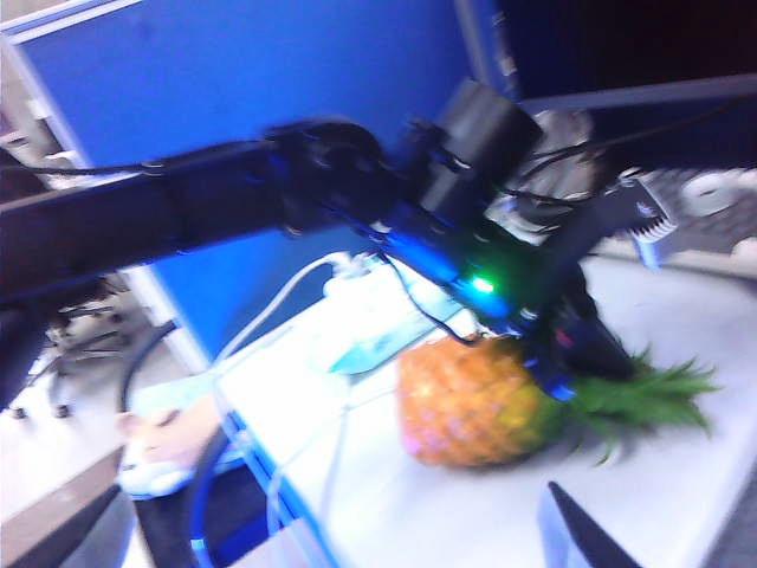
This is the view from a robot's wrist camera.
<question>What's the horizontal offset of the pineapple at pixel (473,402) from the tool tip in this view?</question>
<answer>0.070 meters to the right, more or less.</answer>
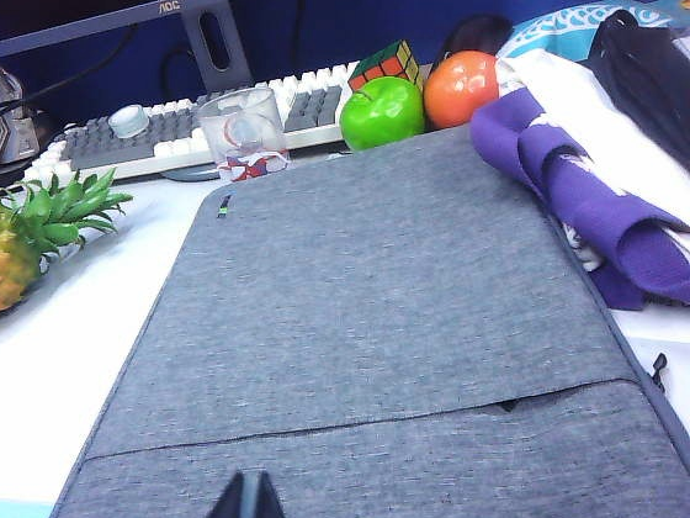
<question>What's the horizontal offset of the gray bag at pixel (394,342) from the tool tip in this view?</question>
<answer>0.056 meters to the right, more or less.</answer>
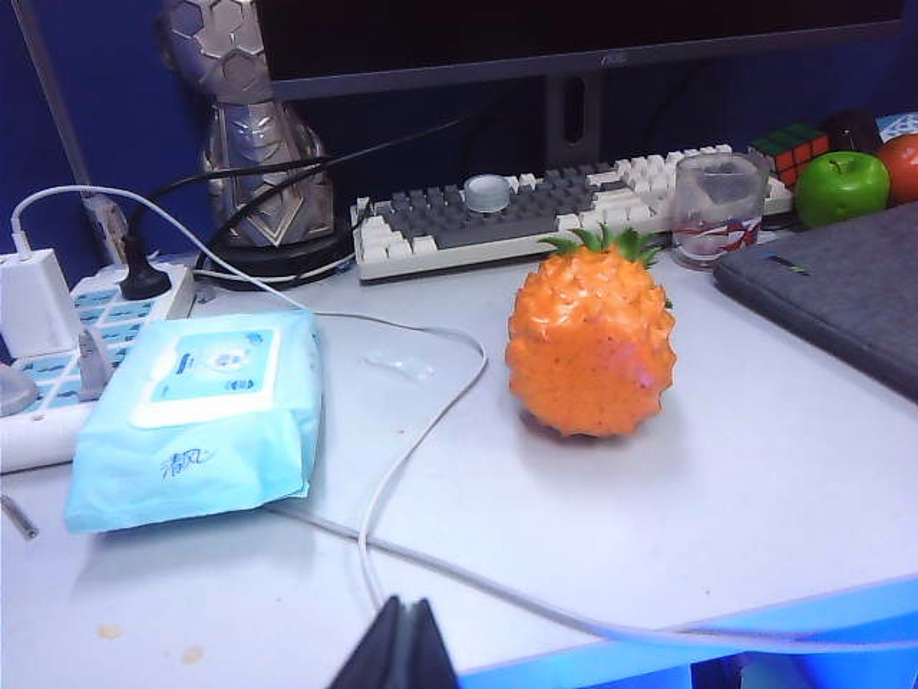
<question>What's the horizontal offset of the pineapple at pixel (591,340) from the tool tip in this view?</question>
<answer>0.070 meters to the right, more or less.</answer>
